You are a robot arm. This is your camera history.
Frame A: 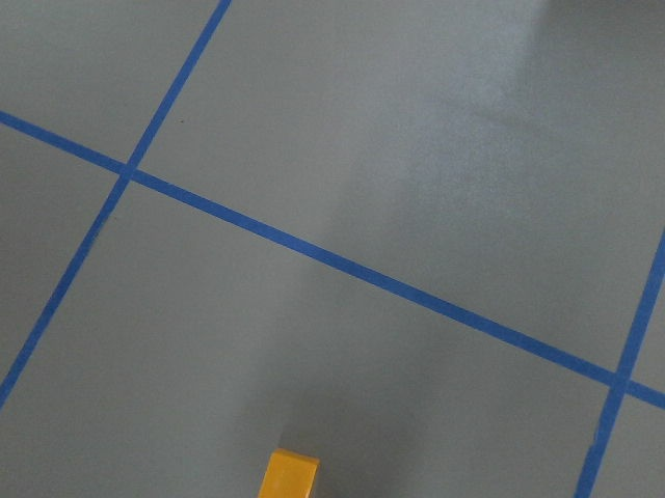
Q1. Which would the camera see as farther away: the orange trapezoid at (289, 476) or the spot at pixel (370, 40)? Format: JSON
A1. {"value": "spot at pixel (370, 40)"}

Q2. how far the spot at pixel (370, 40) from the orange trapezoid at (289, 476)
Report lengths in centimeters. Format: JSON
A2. {"value_cm": 33.7}

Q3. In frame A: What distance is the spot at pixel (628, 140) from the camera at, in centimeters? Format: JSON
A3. {"value_cm": 36.3}

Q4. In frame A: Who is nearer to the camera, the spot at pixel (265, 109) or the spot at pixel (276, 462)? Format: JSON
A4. {"value": "spot at pixel (276, 462)"}

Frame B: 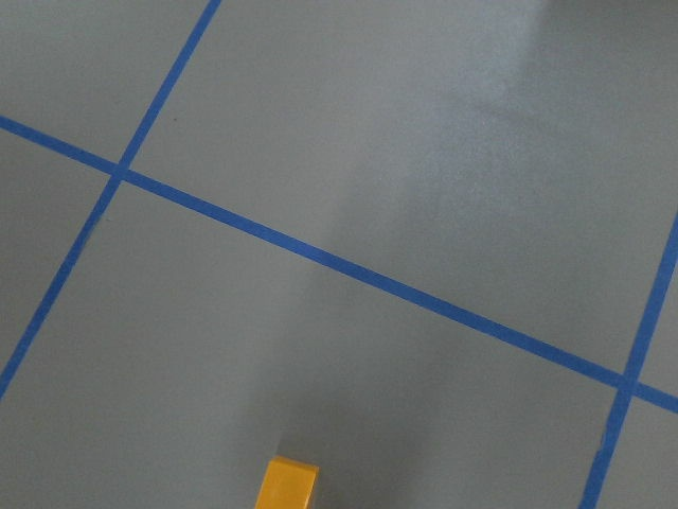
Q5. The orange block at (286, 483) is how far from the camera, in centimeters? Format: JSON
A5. {"value_cm": 30.7}

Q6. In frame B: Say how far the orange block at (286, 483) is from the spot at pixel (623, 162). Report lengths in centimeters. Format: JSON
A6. {"value_cm": 32.2}

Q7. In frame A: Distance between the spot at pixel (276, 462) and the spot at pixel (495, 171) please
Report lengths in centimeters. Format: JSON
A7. {"value_cm": 26.0}

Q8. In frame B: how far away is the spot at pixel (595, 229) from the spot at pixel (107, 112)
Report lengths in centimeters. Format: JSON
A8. {"value_cm": 38.6}

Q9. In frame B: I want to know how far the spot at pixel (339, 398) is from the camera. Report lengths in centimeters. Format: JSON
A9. {"value_cm": 33.6}

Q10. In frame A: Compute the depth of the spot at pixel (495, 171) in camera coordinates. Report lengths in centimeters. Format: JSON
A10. {"value_cm": 36.6}

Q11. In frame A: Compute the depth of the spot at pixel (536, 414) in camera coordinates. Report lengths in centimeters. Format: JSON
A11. {"value_cm": 32.7}

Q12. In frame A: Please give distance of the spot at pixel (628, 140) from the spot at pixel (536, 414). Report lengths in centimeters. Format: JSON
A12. {"value_cm": 21.6}

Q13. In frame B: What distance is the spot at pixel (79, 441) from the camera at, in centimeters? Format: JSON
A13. {"value_cm": 34.4}

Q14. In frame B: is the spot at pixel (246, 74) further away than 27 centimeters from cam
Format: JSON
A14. {"value": true}

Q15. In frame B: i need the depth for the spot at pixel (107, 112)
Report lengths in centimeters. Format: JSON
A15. {"value_cm": 39.8}

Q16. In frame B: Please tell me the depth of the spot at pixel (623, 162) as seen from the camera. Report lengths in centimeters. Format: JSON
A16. {"value_cm": 35.5}

